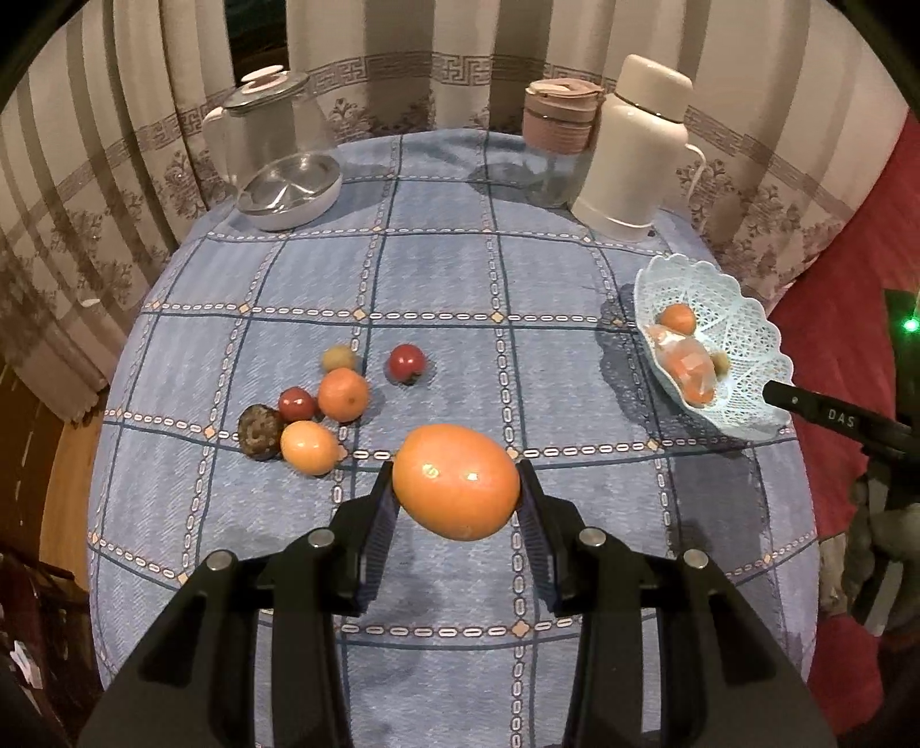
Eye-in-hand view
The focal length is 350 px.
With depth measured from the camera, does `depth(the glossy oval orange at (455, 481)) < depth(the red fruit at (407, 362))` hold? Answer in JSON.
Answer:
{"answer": "yes"}
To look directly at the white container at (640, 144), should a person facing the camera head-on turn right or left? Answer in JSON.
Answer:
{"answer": "left"}
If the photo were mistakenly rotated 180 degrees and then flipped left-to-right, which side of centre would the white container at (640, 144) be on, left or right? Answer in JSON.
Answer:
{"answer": "right"}
